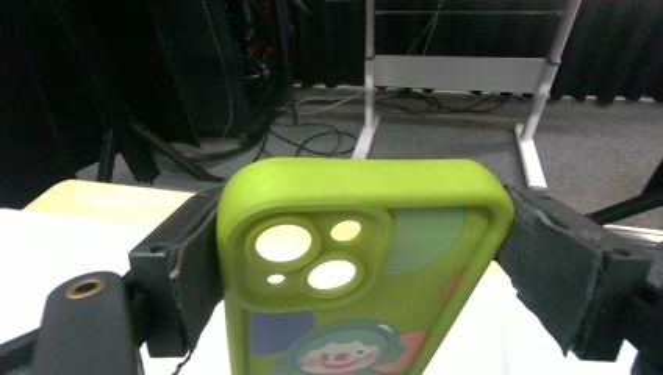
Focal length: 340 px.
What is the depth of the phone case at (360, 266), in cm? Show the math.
Real size ≈ 6.8 cm
Edges: (221, 266), (487, 266)
Apparent size = 487 - 221 = 266 px
Depth = focal length · real size / apparent size = 340 · 6.8 / 266 = 8.7 cm
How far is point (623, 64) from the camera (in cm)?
172.7
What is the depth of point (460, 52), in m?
1.724
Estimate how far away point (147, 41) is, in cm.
128.4
